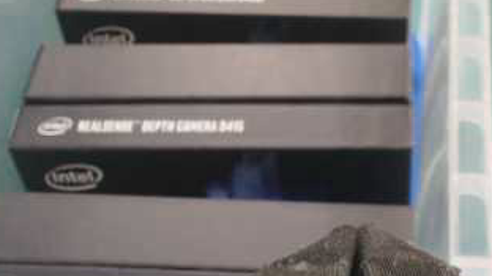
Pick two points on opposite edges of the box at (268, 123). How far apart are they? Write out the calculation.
Actual span ≈ 14.3 cm
Opposite edges: (16, 123), (410, 123)
Span in pixels = 410 - 16 = 394 px
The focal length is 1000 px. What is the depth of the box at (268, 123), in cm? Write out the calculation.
Distance from the camera = focal length · actual span / span in pixels = 1000 · 14.3 / 394 = 36.3 cm
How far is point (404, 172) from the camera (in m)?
0.36
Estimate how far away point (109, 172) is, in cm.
36.3
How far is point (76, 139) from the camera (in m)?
0.36
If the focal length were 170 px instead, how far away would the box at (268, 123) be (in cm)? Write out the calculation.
Distance from the camera = focal length · actual span / span in pixels = 170 · 14.3 / 394 = 6.2 cm
